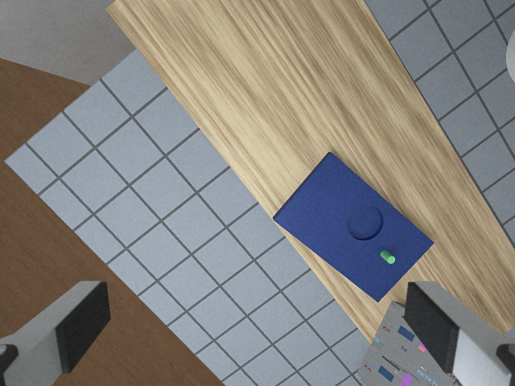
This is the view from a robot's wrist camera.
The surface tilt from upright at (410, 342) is 39 deg.
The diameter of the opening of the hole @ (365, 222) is 1.7 inches.
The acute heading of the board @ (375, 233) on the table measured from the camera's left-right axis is 40 deg.
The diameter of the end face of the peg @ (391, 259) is 0.4 inches.
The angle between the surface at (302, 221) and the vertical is 90 deg.
